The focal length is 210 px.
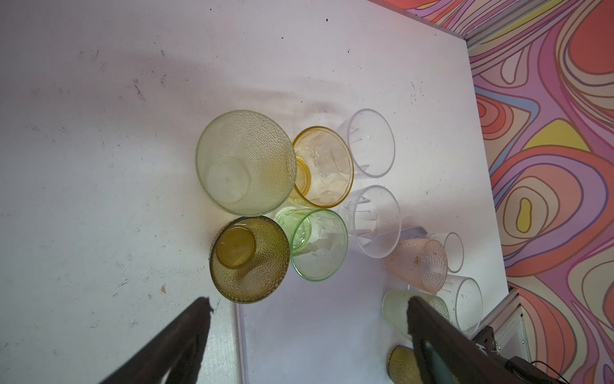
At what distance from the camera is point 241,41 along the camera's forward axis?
0.946 feet

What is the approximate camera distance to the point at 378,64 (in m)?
0.424

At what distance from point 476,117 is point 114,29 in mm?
798

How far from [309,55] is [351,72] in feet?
0.286

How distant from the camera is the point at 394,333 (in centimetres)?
38.5

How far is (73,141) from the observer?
0.654 ft

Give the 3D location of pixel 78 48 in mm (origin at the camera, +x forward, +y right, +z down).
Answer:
(207, -222, -127)

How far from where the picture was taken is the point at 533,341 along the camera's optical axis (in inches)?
26.50

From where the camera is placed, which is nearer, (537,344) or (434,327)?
(434,327)

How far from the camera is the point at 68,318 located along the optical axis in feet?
0.618

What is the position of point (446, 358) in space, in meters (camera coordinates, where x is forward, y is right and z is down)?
(0.071, 0.046, 0.052)

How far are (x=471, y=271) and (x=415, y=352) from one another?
59.4 centimetres

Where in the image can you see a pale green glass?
(245, 163)

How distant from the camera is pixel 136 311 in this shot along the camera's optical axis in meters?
0.211

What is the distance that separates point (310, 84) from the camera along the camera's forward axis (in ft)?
1.106

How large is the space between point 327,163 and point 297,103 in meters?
0.108

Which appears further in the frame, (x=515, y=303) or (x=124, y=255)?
(x=515, y=303)

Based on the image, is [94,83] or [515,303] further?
[515,303]
